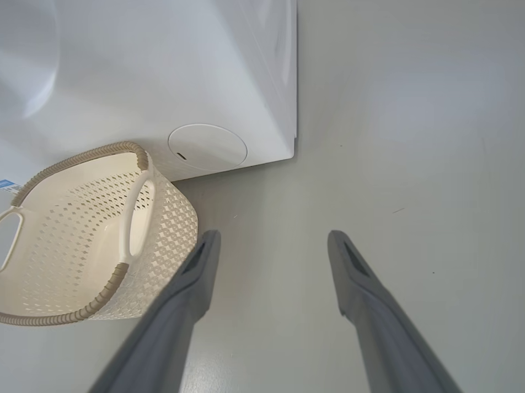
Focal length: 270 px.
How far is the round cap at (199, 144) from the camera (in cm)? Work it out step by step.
Physical size ~ 10.4 cm
Edges: (170, 135), (244, 158)
Size in the image = sqrt((244 - 170)**2 + (158 - 135)**2) = 77 px
Depth = focal length * physical size / size in the image = 270 * 10.4 / 77 = 36.5 cm
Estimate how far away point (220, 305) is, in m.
0.354
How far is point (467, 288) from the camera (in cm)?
25.8
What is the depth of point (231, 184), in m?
0.434
